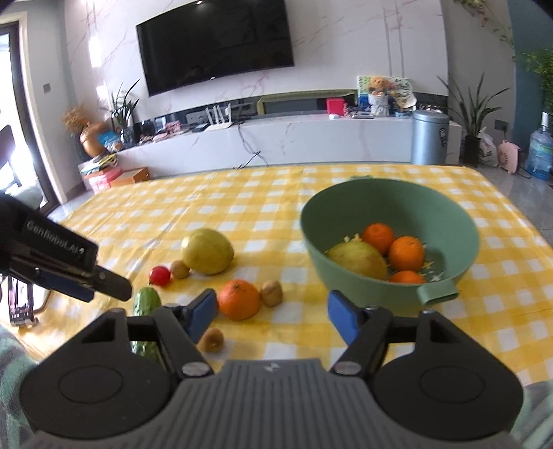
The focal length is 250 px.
- nearer of pixel column 292, row 252 and the green bowl at column 446, row 221: the green bowl at column 446, row 221
- orange position in the image: column 240, row 298
- pixel column 93, row 197 depth from viewpoint: 71cm
- line length pixel column 312, row 307 to pixel column 234, row 113: 189cm
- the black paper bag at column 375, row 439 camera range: not in the image
- pixel column 250, row 67–the cucumber at column 147, row 301 distance: 181cm
